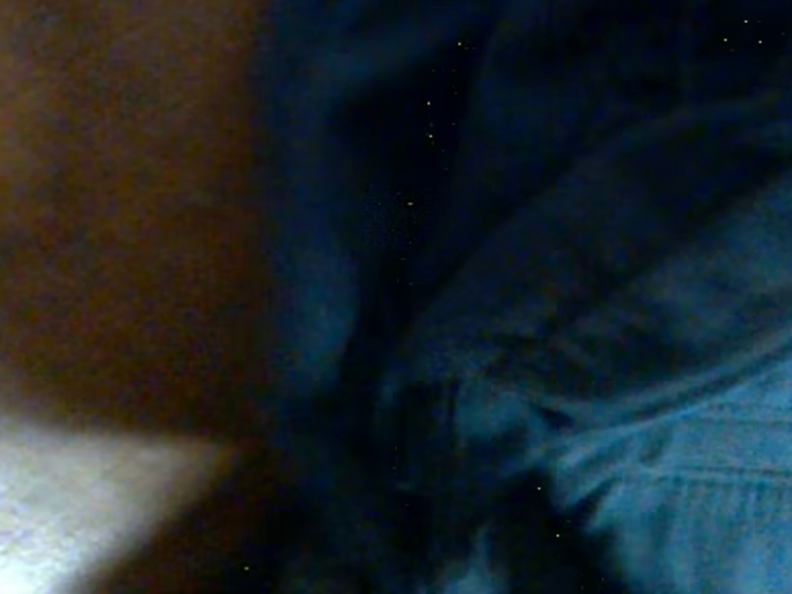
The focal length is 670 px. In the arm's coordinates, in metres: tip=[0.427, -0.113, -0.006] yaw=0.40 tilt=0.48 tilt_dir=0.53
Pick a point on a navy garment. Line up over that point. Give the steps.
Navy garment: pixel (674, 89)
Going straight down, the gripper lands at: (420, 461)
Gap right in the image ≈ 0.039 m
Gap up in the image ≈ 0.051 m
Image right, in the arm's axes = (cos(yaw), sin(yaw)) = (cos(0.40), sin(0.40)) = (0.921, 0.389)
Image up, in the arm's axes = (-sin(yaw), cos(yaw)) = (-0.389, 0.921)
Move = gap right × image right + gap up × image up = 0.039 × (0.921, 0.389) + 0.051 × (-0.389, 0.921) = (0.016, 0.062) m
Goal = tip + move = (0.427, -0.113) + (0.016, 0.062) = (0.443, -0.051) m
Length of the move = √(0.016² + 0.062²) = 0.064 m
Lined up before the move (within 0.02 m)? 0.064 ≥ 0.02, so no
